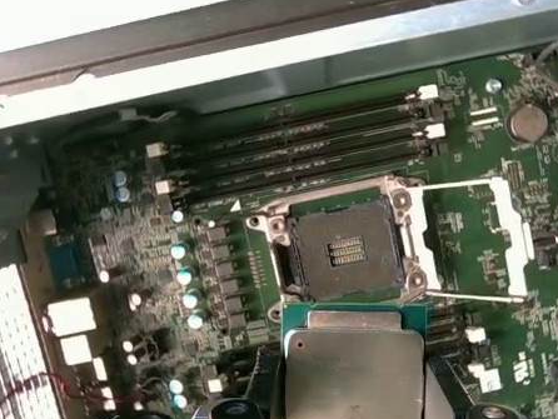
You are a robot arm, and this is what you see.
How far should the jaws open to grab the dark square socket at (343, 252), in centimetres? 6 centimeters
Using depth, how far is the dark square socket at (343, 252) from the cpu at (352, 390), in centimetres? 14 centimeters
For the cpu at (352, 390) and the dark square socket at (343, 252), which is farther from the camera? the dark square socket
